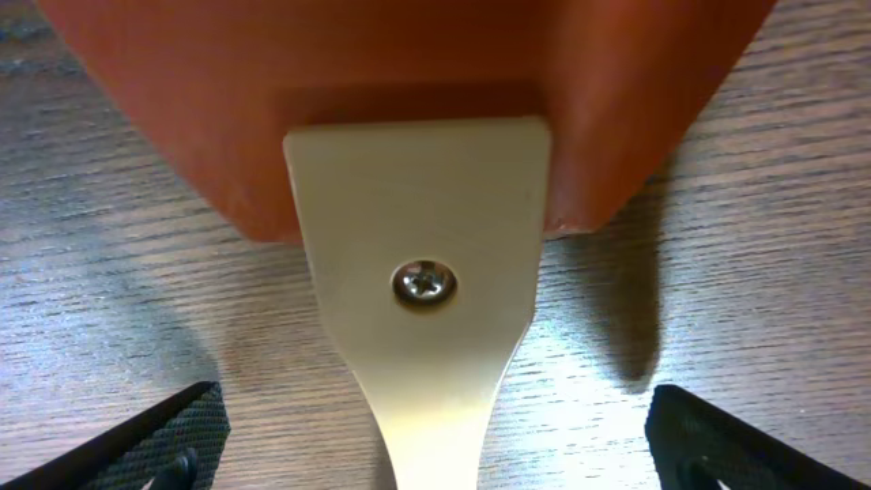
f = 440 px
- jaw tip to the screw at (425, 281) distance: 4.0cm
